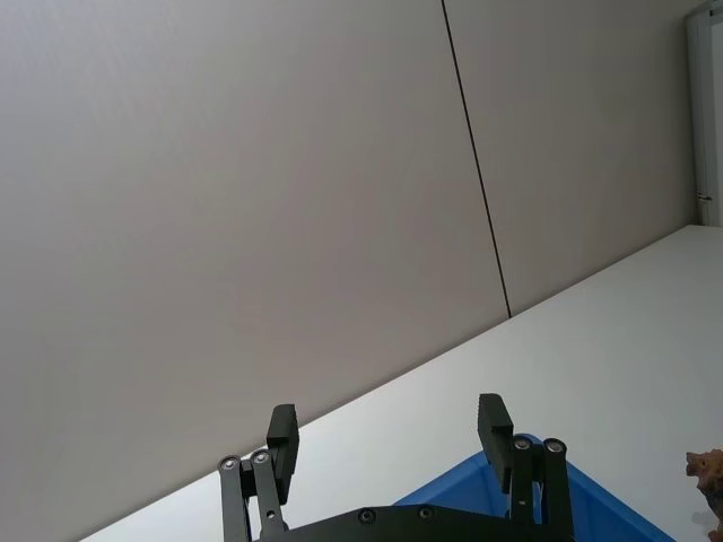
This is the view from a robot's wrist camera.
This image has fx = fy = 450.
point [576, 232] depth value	71.6 cm
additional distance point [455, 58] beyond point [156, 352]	8.3 cm
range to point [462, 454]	45.9 cm
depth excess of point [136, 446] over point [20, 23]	10.0 cm
